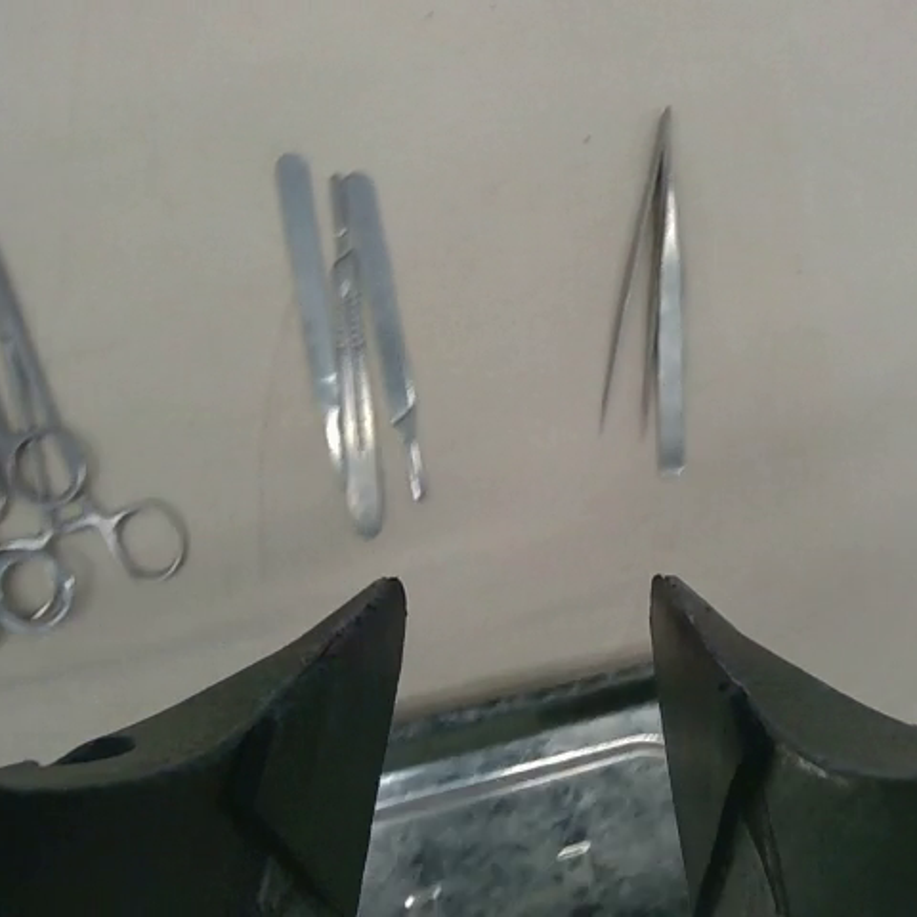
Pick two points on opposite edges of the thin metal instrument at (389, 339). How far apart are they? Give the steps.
True size ~ 12.5 cm
Edge pixels: (355, 172), (422, 496)
Size in the image = sqrt((422 - 355)**2 + (496 - 172)**2) = 331 px
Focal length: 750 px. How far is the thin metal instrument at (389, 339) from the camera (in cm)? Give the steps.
Distance = focal length * true size / size in the image = 750 * 12.5 / 331 = 28.3 cm
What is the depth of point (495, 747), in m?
0.285
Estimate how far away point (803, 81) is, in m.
0.312
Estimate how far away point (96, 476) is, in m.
0.262
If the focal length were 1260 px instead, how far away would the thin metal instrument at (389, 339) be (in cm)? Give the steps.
Distance = focal length * true size / size in the image = 1260 * 12.5 / 331 = 47.6 cm
